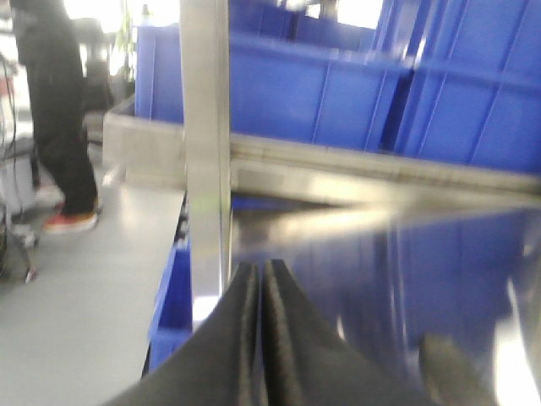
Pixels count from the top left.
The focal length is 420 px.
point (456, 371) depth (from camera) (inches): 12.6
point (39, 248) distance from viewpoint (inches): 79.9
point (451, 386)–point (306, 314) distance (inches): 11.1
camera range to point (203, 326) (inches): 3.3
depth of point (451, 386) (inches): 12.1
point (182, 176) z distance from camera (inches): 25.9
measured distance point (63, 374) to point (39, 248) (inches): 35.7
